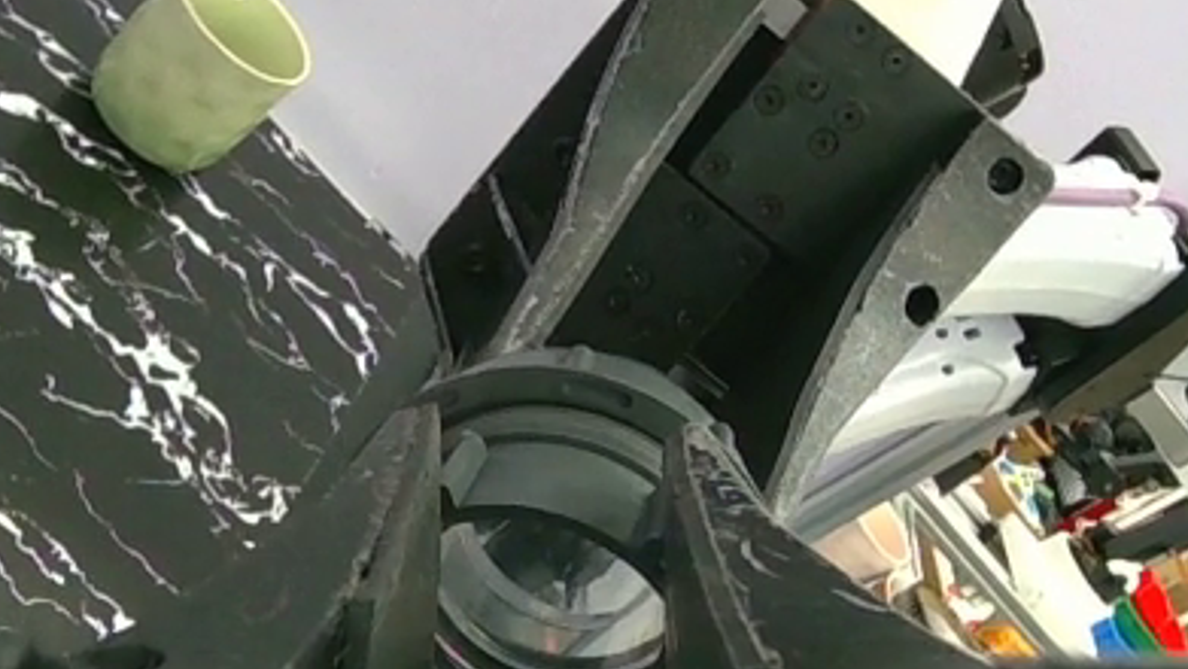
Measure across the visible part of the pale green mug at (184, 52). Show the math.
Actual span ≈ 8.4 cm
Opposite edges: (139, 7), (257, 125)
Apparent span = sqrt((257 - 139)^2 + (125 - 7)^2) = 167 px
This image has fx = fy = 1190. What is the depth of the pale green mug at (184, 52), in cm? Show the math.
Distance = focal length * actual span / apparent span = 1190 * 8.4 / 167 = 59.9 cm
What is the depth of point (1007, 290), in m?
0.48
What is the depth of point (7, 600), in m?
0.43
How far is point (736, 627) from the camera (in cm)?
8.8
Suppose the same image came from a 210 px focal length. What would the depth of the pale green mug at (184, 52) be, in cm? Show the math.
Distance = focal length * actual span / apparent span = 210 * 8.4 / 167 = 10.6 cm
